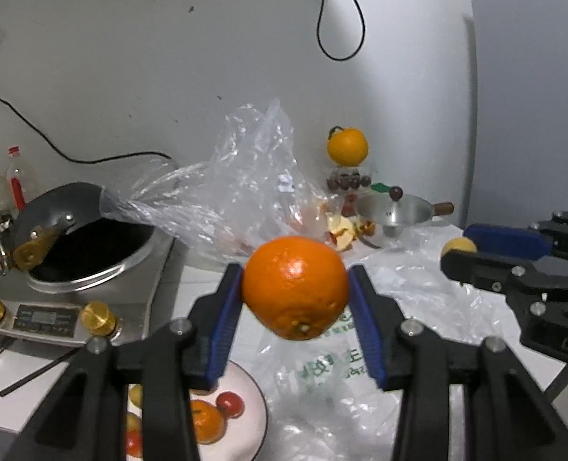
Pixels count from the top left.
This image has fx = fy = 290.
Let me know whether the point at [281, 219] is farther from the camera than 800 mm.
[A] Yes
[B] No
[B] No
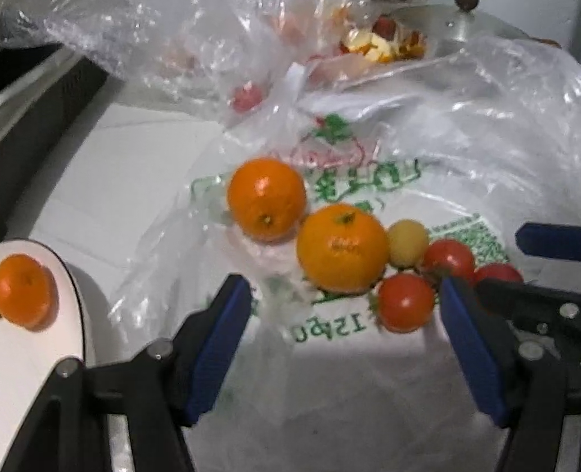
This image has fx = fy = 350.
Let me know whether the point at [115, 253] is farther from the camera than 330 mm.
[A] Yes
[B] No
[B] No
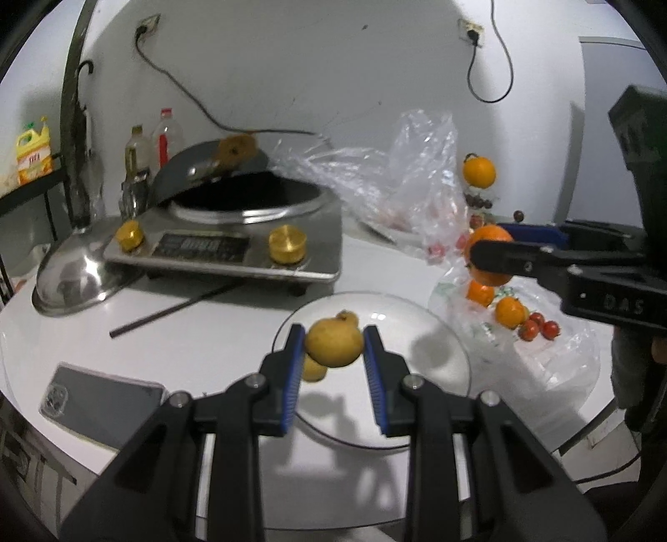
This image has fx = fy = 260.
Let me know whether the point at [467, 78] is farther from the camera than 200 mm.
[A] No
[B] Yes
[B] Yes
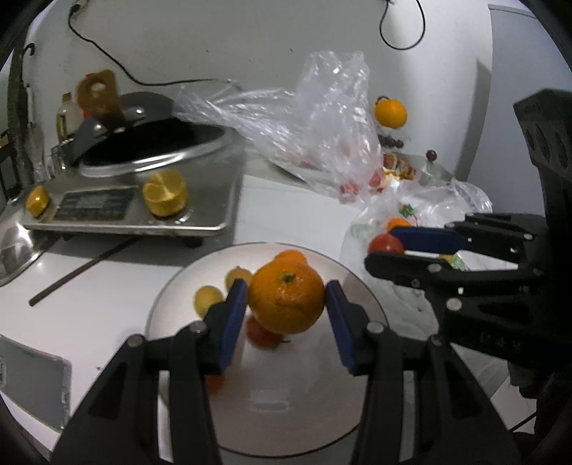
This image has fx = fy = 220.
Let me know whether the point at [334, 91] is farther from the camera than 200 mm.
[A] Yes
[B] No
[A] Yes
